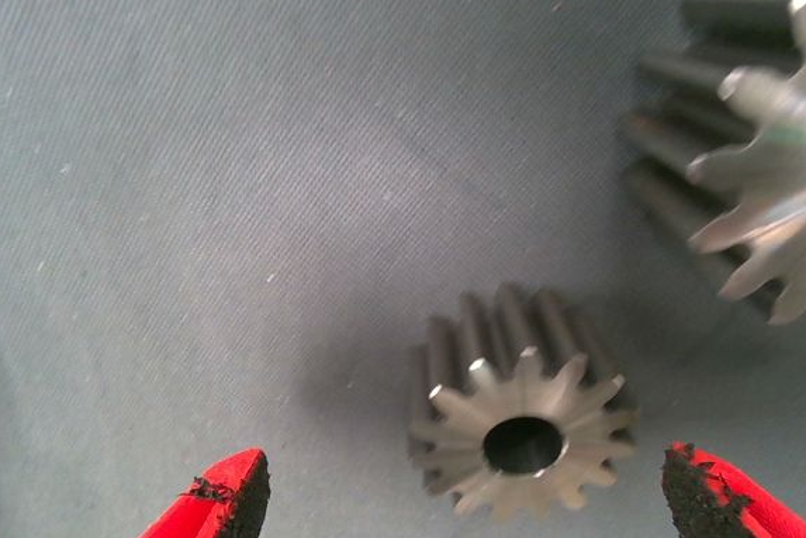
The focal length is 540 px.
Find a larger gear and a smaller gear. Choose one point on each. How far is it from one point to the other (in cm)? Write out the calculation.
Larger gear: pixel (753, 158), depth ≈ 6.9 cm
Smaller gear: pixel (525, 402), depth ≈ 9.5 cm
Offset in the image plane ≈ 4.3 cm
Depth offset = 9.5 − 6.9 = 2.6 cm
Distance = √(offset in the image plane² + depth offset²) = √(4.3² + 2.6²) = 5.0 cm
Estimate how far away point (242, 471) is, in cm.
9.1
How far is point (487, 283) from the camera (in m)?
0.110
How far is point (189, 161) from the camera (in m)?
0.096
